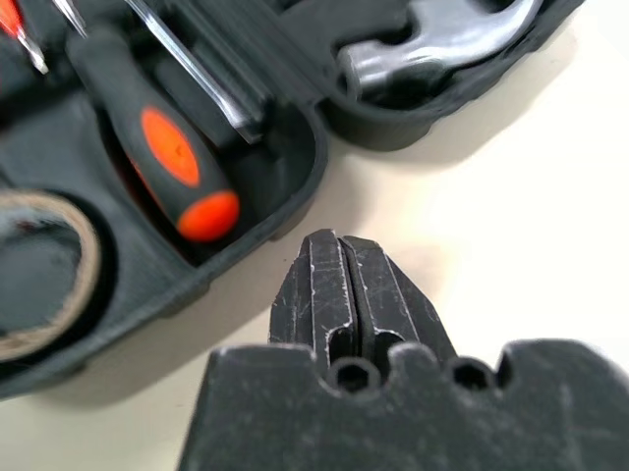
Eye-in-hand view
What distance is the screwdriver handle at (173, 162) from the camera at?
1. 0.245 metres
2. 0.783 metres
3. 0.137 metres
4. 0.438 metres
3
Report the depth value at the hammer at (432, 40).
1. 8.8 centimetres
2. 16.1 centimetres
2
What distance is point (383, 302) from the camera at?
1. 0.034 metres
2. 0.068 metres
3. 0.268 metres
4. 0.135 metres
2
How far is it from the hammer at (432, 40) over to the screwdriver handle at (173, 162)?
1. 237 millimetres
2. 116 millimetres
2
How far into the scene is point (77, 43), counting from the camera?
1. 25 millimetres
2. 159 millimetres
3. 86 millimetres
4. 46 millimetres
2
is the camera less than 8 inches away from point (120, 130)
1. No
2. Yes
2
